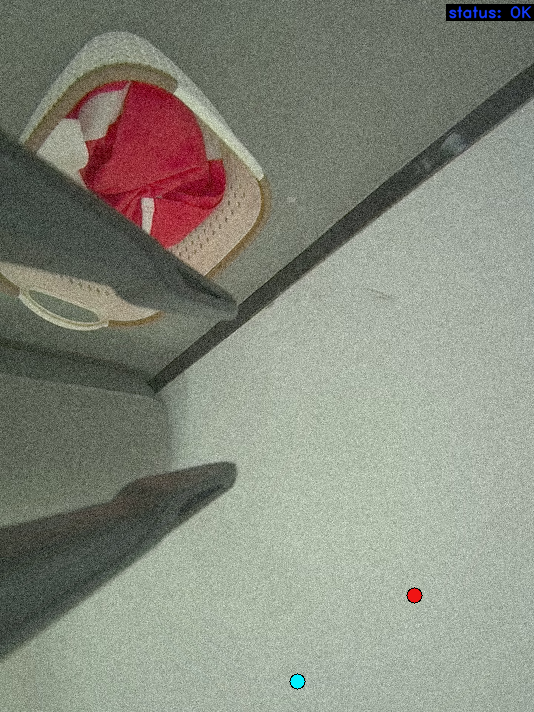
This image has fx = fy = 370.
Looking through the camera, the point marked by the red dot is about 44.7 cm away.
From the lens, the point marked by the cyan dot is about 50.8 cm away.
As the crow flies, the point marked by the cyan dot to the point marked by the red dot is 25.2 cm.
